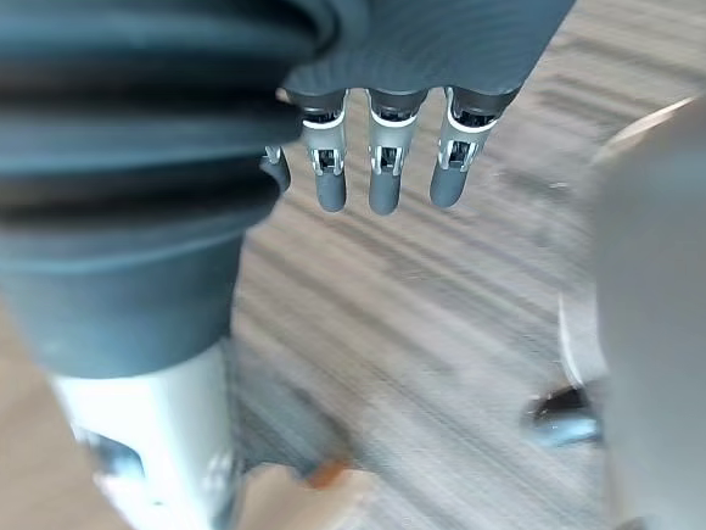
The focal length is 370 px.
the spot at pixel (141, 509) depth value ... 0.079 m
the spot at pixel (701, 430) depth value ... 0.121 m
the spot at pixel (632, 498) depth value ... 0.140 m
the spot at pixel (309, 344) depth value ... 0.695 m
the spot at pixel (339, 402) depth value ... 0.652 m
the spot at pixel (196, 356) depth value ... 0.071 m
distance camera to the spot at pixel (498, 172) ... 0.593 m
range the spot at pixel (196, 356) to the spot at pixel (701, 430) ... 0.162 m
